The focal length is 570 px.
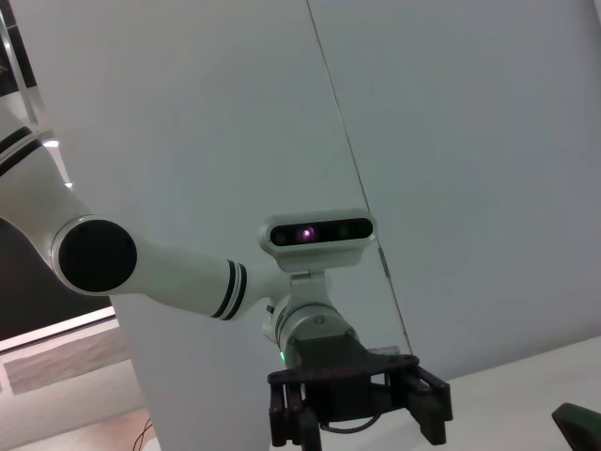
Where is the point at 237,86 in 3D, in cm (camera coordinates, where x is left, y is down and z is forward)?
(9.5, -19.1, 77.8)

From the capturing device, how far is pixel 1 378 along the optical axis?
3.22 m

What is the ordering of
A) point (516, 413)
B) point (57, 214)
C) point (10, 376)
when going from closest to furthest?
1. point (57, 214)
2. point (516, 413)
3. point (10, 376)

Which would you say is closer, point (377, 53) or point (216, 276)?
point (216, 276)

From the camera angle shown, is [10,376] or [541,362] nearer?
[541,362]

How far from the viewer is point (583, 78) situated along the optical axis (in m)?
0.79

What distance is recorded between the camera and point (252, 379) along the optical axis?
815 mm

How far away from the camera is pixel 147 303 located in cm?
79.7

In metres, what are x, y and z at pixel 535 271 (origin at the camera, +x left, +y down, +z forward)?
(-0.332, 0.064, 0.832)

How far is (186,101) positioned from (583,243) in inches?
23.56

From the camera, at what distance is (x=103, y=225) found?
17.55 inches

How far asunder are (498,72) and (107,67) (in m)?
0.53

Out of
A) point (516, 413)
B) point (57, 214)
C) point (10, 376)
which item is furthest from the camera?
point (10, 376)

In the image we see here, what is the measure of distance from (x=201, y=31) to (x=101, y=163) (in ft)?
0.74

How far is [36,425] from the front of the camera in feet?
10.98

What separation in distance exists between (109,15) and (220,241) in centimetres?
33.4

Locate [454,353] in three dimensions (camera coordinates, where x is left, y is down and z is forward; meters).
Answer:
(-0.219, 0.187, 0.843)

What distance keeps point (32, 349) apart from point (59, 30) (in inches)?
113.19

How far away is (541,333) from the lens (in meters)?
0.84

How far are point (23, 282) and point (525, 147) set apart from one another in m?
2.23

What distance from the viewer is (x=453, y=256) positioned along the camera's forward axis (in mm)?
823

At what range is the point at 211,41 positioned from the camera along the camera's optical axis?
0.77 meters

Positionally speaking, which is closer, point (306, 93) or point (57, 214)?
point (57, 214)
